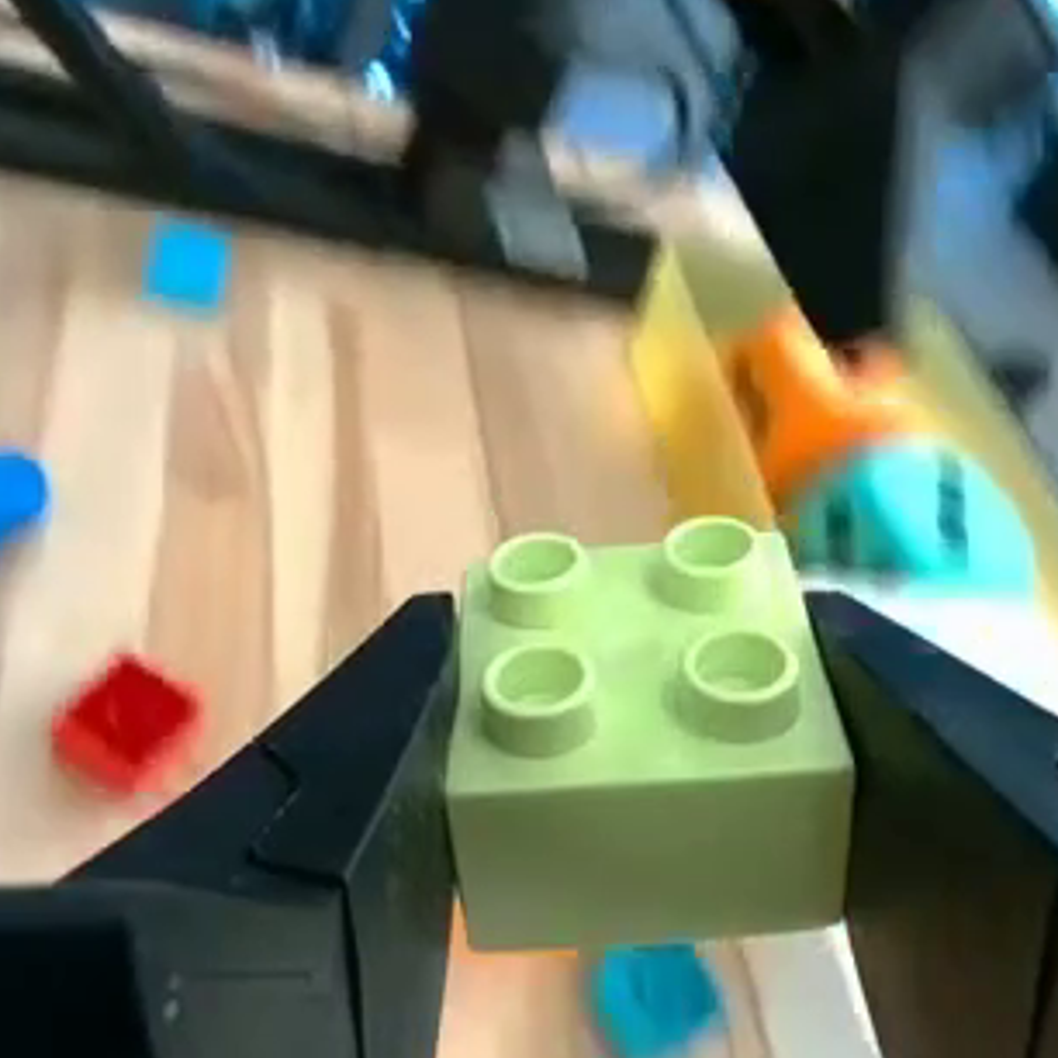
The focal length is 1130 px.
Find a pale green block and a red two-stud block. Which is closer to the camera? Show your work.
Pale green block: at (655, 772), depth ~ 8.5 cm
Red two-stud block: at (122, 727), depth ~ 33.7 cm
Compare the depths: 8.5 < 33.7
Closer: pale green block
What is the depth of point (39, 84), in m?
0.550
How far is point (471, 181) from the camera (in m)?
0.589
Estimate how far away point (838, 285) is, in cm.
18.8
